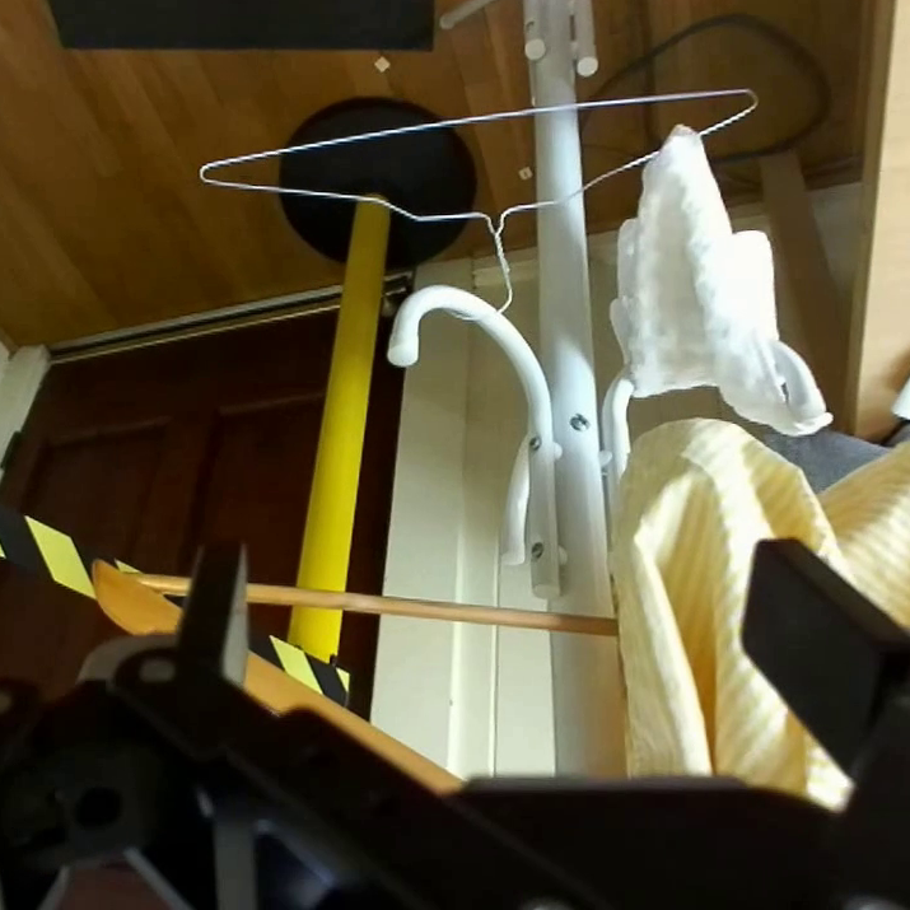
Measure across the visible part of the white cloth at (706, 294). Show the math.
Actual size ≈ 11.3 cm
Edge pixels: (613, 328), (773, 270)
Size in the image = √((773 - 613)² + (328 - 270)²) = 170 px
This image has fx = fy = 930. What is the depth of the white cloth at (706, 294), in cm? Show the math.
Distance from the camera = focal length · actual size / size in the image = 930 · 11.3 / 170 = 61.8 cm
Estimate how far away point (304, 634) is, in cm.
111.3
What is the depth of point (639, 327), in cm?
62.0
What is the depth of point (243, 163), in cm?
164.4
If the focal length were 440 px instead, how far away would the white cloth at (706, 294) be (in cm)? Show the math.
Distance from the camera = focal length · actual size / size in the image = 440 · 11.3 / 170 = 29.2 cm
